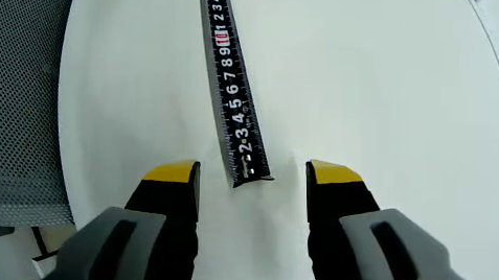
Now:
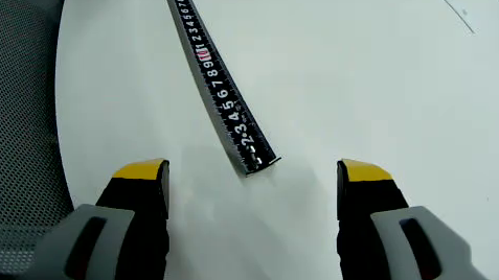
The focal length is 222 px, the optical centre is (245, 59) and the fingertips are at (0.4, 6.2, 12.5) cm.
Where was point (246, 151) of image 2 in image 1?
[241, 160]
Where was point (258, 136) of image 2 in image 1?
[258, 146]
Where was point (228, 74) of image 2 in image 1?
[243, 69]
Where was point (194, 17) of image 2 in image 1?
out of view
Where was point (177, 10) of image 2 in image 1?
out of view
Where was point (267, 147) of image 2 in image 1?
[263, 161]
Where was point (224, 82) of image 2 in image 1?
[237, 76]
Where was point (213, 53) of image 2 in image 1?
[233, 40]
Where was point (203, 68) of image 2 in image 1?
[218, 55]
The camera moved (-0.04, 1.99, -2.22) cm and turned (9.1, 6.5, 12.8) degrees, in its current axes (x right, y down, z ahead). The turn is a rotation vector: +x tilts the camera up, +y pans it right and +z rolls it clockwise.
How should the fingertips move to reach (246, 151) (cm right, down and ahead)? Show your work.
In image 1: (241, 160)
Lens distortion: small
With the camera's turn undone = (241, 160) rotated by (-9.1, -6.5, -12.8) degrees = (243, 207)
Parallax in y = 207 - 151 = 56 px
Pixels from centre = 207 - 59 = 148 px
Depth = (focal length * move down - pixels from centre * move ahead) / parallax = (222 * 1.99 - 148 * (-2.22)) / 56 = (441.78 - (-328.56)) / 56 = 770.34 / 56 = 13.8 cm
Right of the camera ≈ 0.1 cm
Down from the camera ≈ 6.1 cm
Offset = (right, down, depth) - fingertips = (0.1, 6.1, 13.8) - (0.4, 6.2, 12.5) = (-0.3, -0.1, 1.3) cm
Between the fingers? maybe
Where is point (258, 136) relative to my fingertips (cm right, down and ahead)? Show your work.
In image 1: (258, 146)
Lens distortion: small
With the camera's turn undone = (258, 146) rotated by (-9.1, -6.5, -12.8) degrees = (257, 186)
Parallax in y = 186 - 136 = 50 px
Pixels from centre = 186 - 59 = 127 px
Depth = (focal length * move down - pixels from centre * move ahead) / parallax = (222 * 1.99 - 127 * (-2.22)) / 50 = (441.78 - (-281.94)) / 50 = 723.72 / 50 = 14.5 cm
Right of the camera ≈ 0.9 cm
Down from the camera ≈ 5.3 cm
Offset = (right, down, depth) - fingertips = (0.9, 5.3, 14.5) - (0.4, 6.2, 12.5) = (0.5, -0.9, 2.0) cm
Between the fingers? no
